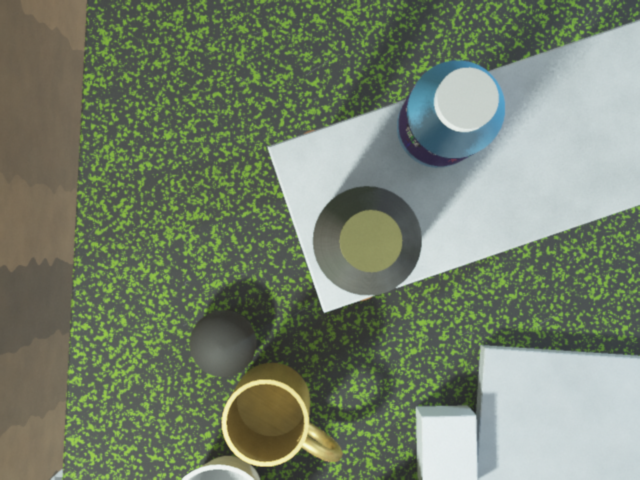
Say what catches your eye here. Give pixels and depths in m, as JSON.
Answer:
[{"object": "mug", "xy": [273, 418], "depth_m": 0.936}]

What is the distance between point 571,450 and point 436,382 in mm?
128

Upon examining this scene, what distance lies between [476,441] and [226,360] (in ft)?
0.714

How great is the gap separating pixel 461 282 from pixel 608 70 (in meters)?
0.322

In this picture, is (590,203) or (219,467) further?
(219,467)

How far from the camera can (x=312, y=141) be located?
65.6 cm

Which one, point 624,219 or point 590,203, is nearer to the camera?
point 590,203

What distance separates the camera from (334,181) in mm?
656

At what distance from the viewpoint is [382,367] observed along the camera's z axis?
0.940 meters

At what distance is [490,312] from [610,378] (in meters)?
0.115

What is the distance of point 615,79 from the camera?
0.656 meters

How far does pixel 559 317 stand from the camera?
94.0cm

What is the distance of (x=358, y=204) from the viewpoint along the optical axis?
0.543 metres

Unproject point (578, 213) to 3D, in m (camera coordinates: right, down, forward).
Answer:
(0.158, -0.016, 0.656)

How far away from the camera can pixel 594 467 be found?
3.001 feet

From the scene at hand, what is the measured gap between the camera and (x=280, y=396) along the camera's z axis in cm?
93.6

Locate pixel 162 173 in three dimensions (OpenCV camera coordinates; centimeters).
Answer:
(-13.8, -5.8, 94.0)

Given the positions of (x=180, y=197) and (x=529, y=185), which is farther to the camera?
(x=180, y=197)
